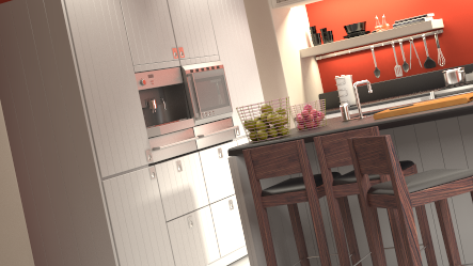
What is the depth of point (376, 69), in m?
9.307
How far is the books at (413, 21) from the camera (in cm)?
898.8
